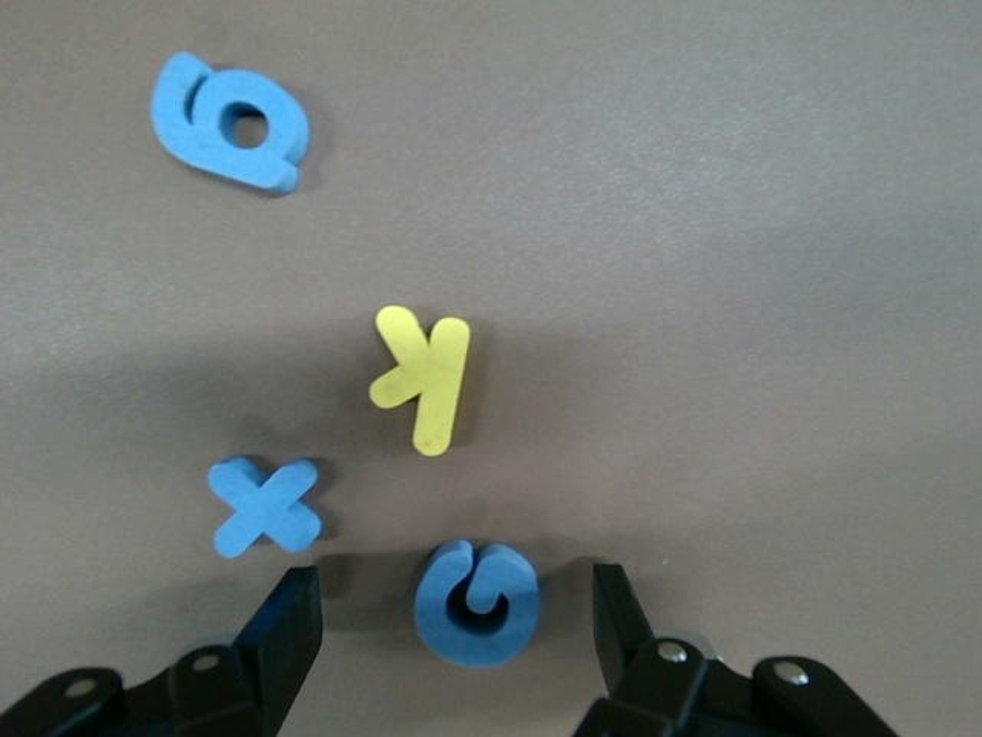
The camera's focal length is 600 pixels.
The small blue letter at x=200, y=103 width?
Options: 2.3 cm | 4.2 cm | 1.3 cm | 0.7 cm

2.3 cm

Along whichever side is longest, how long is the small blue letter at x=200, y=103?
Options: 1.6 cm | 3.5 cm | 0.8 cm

3.5 cm

